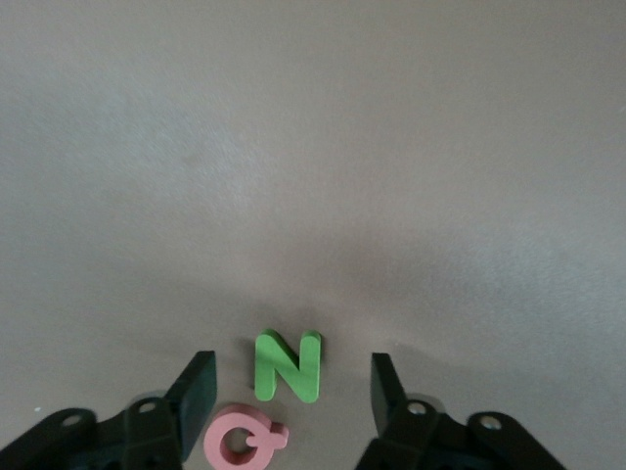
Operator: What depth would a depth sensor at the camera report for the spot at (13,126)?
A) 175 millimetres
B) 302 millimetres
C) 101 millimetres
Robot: A
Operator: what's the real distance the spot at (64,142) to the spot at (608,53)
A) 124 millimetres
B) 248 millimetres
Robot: B
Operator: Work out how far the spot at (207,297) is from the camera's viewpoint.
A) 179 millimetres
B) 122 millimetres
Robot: A
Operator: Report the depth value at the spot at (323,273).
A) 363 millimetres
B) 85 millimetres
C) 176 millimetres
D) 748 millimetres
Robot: C
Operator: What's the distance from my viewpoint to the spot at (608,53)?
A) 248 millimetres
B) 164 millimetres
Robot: B
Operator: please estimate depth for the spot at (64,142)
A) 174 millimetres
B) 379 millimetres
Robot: A
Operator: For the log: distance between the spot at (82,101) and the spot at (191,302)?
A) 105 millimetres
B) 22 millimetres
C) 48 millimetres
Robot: A
